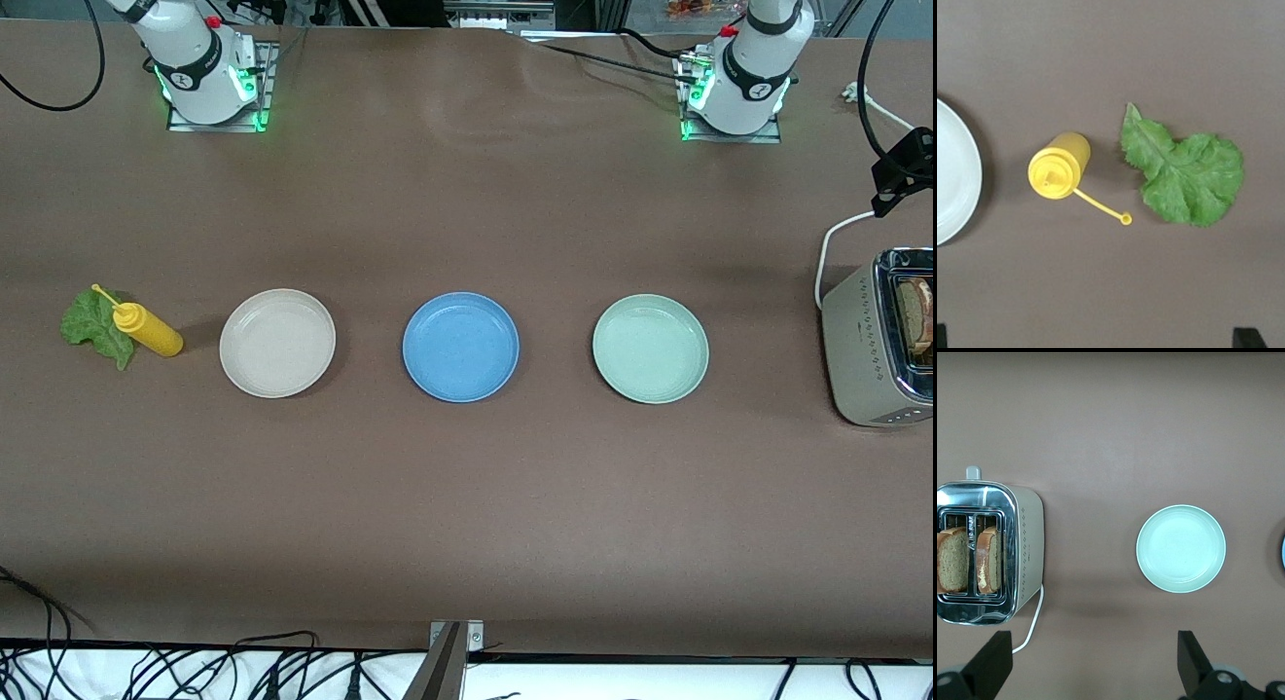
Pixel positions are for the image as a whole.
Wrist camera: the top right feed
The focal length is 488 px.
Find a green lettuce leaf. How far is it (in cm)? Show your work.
Location: (1189, 175)
Edge pixels: (1124, 153), (1236, 195)
Span in the image = √((1236 - 1124)² + (195 - 153)²) = 120 px
Real span ≈ 14.3 cm
Distance from the camera = focal length · real span / span in the image = 488 · 14.3 / 120 = 58.2 cm
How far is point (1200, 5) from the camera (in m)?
0.544
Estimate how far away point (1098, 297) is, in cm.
61.2
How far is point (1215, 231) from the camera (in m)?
0.595
